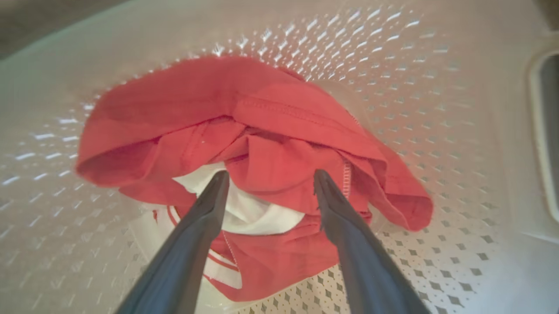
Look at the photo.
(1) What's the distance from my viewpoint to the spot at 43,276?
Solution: 0.104 m
